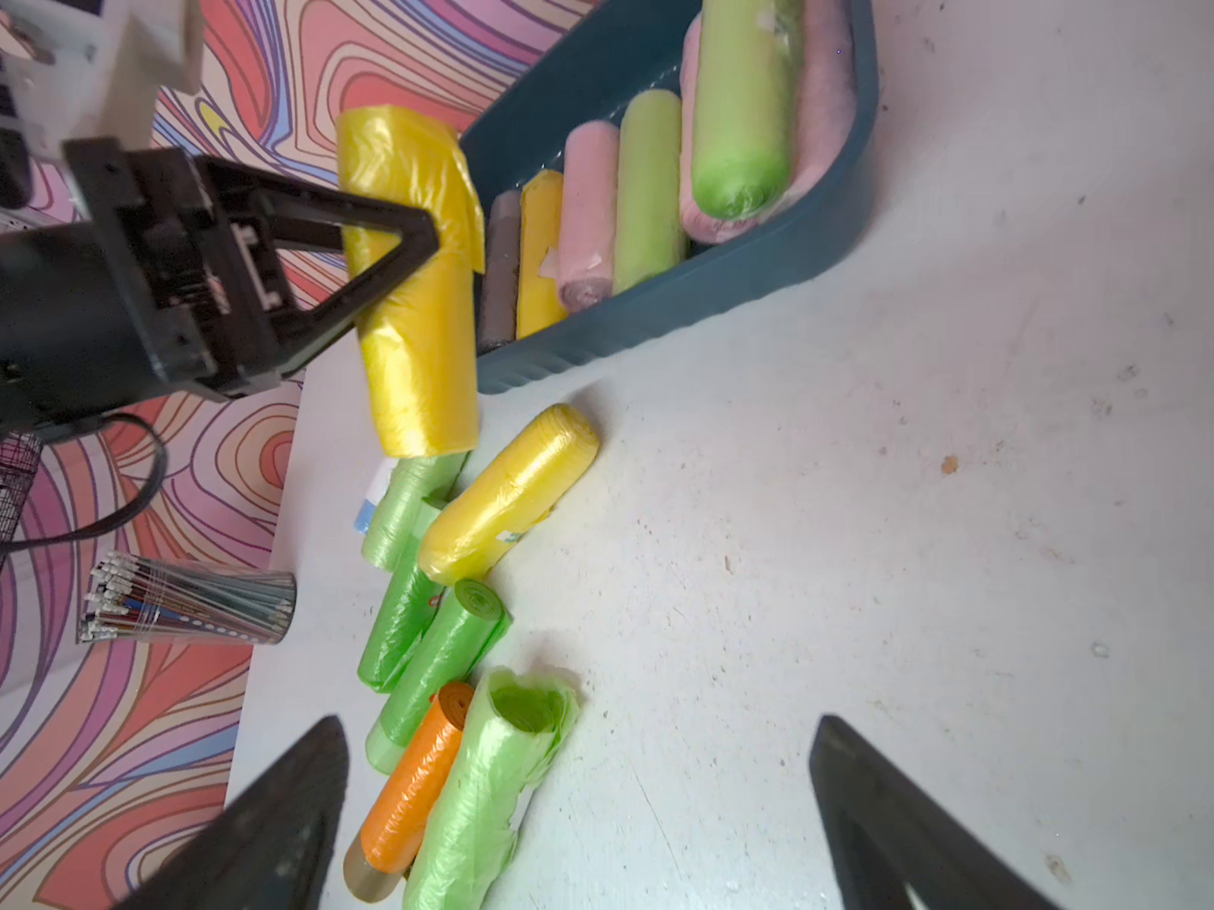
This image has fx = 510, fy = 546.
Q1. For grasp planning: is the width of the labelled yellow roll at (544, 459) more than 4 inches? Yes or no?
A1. no

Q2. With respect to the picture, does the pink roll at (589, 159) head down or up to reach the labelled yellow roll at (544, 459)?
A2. down

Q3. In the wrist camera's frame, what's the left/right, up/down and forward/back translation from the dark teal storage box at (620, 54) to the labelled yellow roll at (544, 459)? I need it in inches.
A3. 2.2 inches to the left, 11.5 inches down, 2.0 inches back

